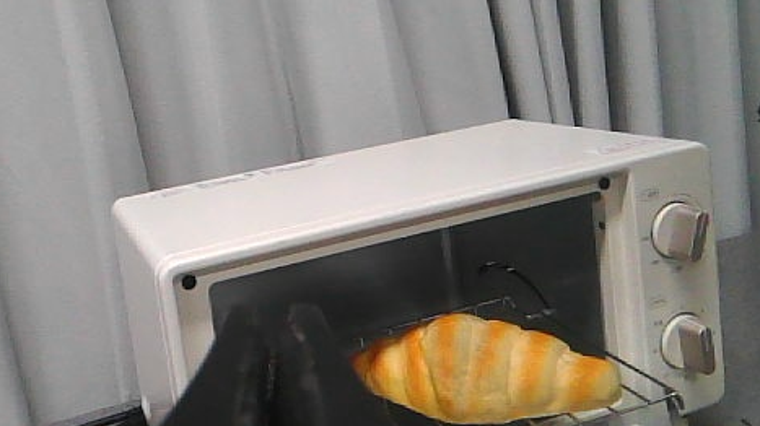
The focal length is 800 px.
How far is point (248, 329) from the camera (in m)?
0.102
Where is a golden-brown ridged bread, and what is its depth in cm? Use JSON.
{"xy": [459, 368], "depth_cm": 45.4}
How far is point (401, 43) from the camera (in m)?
0.768
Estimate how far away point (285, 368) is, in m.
0.095
